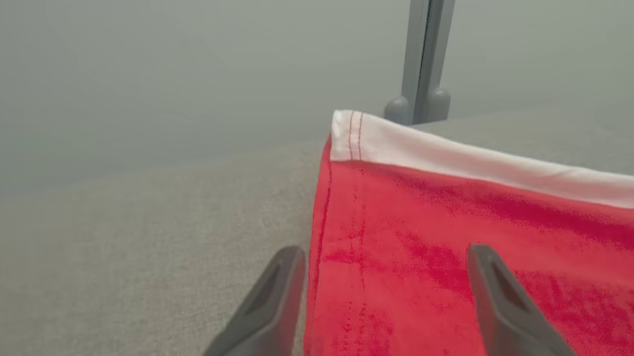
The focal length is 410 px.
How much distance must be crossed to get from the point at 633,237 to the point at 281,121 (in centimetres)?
47.1

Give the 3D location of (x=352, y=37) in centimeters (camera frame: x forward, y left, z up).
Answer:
(54.8, -4.8, 18.0)

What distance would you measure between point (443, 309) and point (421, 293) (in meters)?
0.012

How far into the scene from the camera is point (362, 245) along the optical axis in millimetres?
184

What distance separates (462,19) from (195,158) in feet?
1.359

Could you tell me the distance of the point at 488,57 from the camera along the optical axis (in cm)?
62.6

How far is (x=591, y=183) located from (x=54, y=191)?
30.6 centimetres

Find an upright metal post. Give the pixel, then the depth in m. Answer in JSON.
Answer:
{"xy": [431, 17], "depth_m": 0.572}

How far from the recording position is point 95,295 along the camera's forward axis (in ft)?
0.650

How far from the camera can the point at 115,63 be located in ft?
1.607

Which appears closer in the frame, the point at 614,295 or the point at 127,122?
the point at 614,295

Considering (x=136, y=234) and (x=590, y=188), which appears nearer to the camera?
(x=590, y=188)

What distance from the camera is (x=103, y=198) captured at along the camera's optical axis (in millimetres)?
265

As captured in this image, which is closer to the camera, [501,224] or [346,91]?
[501,224]

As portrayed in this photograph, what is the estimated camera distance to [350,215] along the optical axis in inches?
7.72

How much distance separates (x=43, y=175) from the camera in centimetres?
53.4

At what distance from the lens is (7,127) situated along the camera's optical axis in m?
0.496

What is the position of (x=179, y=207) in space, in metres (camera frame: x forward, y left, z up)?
(0.250, 0.077, -0.017)
